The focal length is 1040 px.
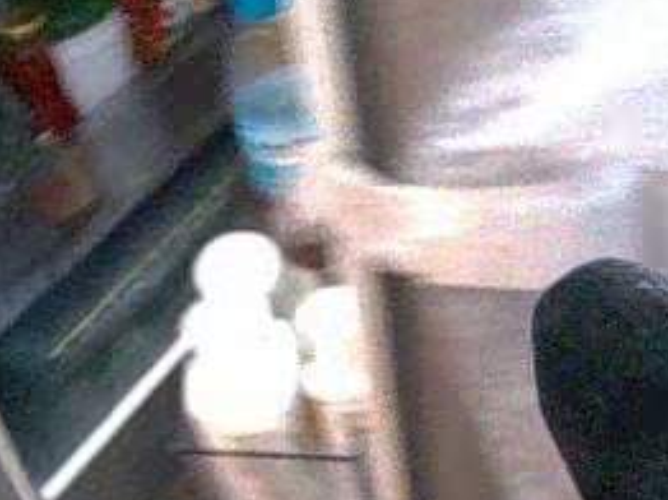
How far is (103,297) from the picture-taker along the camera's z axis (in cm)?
78.2

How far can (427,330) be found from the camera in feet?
1.206

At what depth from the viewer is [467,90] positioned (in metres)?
0.313

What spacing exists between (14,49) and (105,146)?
4.55 inches

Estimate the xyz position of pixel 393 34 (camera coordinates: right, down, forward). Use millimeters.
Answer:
(17, -63, 315)

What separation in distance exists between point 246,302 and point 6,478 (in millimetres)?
173

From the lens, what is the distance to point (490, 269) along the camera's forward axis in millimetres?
335

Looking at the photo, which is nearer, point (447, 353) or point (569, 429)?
point (569, 429)

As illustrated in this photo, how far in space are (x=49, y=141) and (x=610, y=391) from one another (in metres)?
0.702

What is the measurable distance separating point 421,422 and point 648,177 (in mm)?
134

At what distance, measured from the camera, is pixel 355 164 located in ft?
1.105

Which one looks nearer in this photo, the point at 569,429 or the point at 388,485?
the point at 569,429

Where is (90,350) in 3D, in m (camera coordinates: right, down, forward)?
(-0.178, 0.074, 0.748)

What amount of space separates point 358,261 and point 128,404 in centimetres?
39.2

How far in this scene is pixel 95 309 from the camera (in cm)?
77.1

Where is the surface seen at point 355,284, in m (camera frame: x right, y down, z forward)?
(0.006, 0.012, 0.360)

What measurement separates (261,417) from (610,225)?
0.868 feet

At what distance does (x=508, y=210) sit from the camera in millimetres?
317

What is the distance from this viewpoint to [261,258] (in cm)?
55.8

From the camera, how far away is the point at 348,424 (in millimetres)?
533
